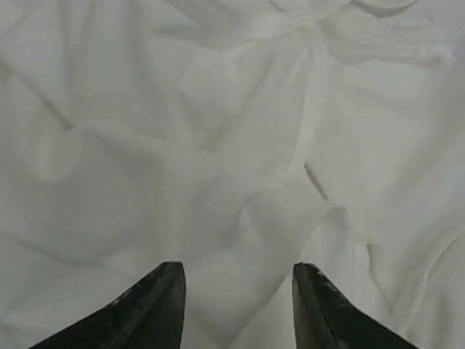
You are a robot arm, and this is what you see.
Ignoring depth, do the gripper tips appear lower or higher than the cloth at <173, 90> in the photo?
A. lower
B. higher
A
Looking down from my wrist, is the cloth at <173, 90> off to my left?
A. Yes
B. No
A
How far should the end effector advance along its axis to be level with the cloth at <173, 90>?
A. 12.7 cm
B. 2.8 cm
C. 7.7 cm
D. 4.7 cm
C
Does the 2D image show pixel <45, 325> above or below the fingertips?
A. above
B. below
B
